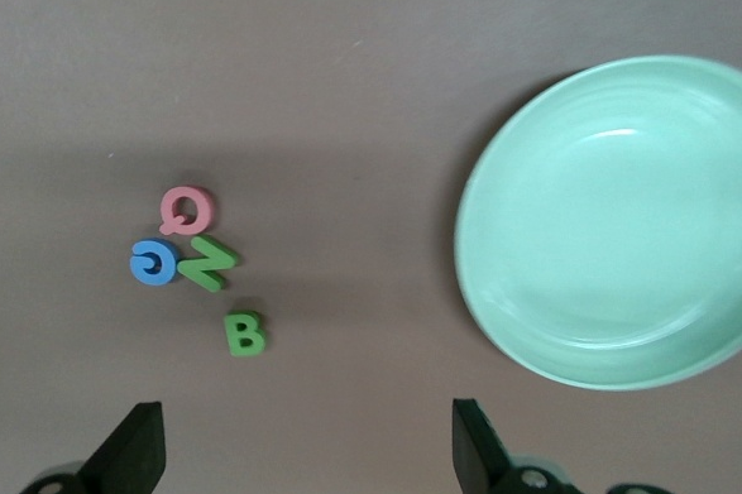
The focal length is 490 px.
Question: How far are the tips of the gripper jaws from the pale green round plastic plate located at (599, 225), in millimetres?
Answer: 228mm

